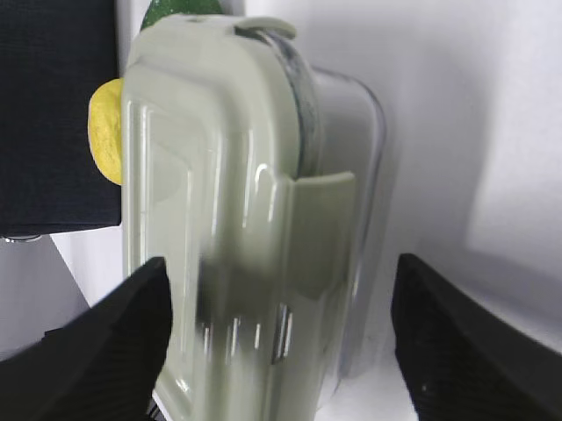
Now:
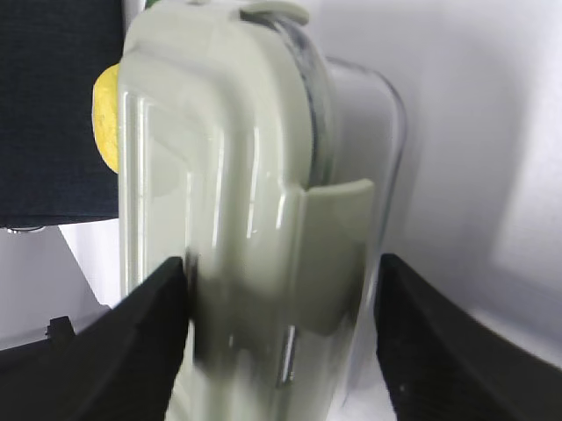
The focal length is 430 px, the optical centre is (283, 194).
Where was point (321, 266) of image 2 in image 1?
[312, 250]
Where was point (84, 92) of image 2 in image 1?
[80, 107]
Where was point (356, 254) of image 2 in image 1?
[343, 240]
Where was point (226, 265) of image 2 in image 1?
[224, 251]
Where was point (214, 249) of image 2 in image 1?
[213, 238]
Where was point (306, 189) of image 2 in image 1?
[295, 179]
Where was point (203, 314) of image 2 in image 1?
[204, 296]
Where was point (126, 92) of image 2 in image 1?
[129, 101]
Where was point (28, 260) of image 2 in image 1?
[19, 275]
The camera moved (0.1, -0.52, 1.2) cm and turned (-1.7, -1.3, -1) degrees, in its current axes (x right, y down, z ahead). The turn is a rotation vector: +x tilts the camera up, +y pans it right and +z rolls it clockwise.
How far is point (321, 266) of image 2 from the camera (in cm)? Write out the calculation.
In image 1: (312, 250)
Lens distortion: small
Corrected for the turn = (312, 250) rotated by (1.7, 1.3, 1) degrees = (321, 238)
Parallax in y = 238 − 266 = -28 px
Pixels from centre = 238 − 194 = 44 px
Depth = (focal length × move down − pixels from centre × move ahead) / parallax = (430 × (-0.52) − 44 × 1.2) / (-28) = (-223.6 − 52.8) / (-28) = -276.4 / (-28) = 9.9 cm
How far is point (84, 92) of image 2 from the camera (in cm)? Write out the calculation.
In image 1: (80, 107)
Lens distortion: small
Corrected for the turn = (80, 107) rotated by (1.7, 1.3, 1) degrees = (92, 91)
Parallax in x = 92 − 84 = 8 px, too small to triangulate
Estimated depth ≈ 32.0 cm
